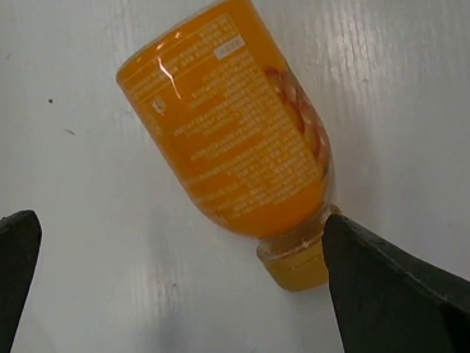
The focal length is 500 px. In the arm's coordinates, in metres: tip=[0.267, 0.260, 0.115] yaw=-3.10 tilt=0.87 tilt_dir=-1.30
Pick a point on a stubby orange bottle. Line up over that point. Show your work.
Stubby orange bottle: pixel (231, 133)
Where the gripper would land: (213, 207)
Error right in the image ≈ 0.008 m
Error up in the image ≈ 0.028 m
Image right, in the arm's axes = (cos(yaw), sin(yaw)) = (cos(-3.10), sin(-3.10)) = (-0.999, -0.042)
Image up, in the arm's axes = (-sin(yaw), cos(yaw)) = (0.042, -0.999)
Move = error right × image right + error up × image up = 0.008 × (-0.999, -0.042) + 0.028 × (0.042, -0.999) = (-0.007, -0.028) m
Target = tip + move = (0.267, 0.260) + (-0.007, -0.028) = (0.260, 0.232) m
Distance to move = √((-0.007)² + (-0.028)²) = 0.029 m
Lined up to begin with (within 0.02 m)? 0.029 ≥ 0.02, so no
